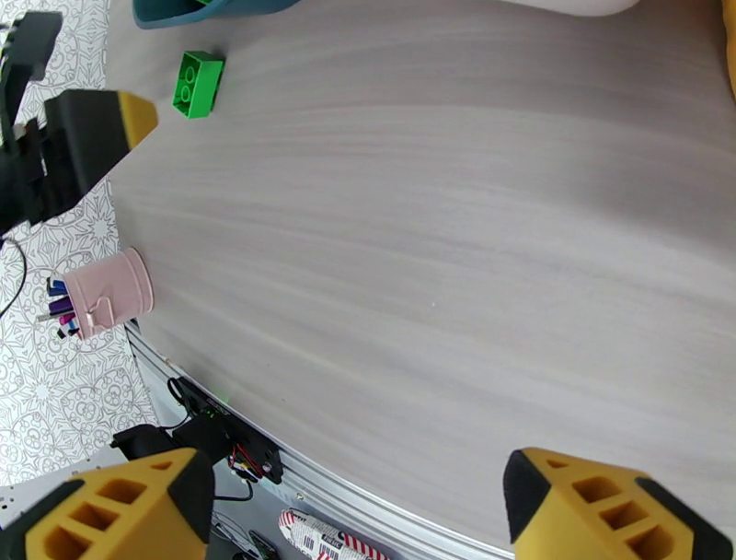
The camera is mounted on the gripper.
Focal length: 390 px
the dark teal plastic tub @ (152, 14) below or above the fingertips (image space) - Above.
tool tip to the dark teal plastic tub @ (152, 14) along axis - 19.9cm.
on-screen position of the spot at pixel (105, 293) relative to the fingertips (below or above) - Above.
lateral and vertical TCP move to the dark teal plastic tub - 15.5cm left, 17.0cm up.
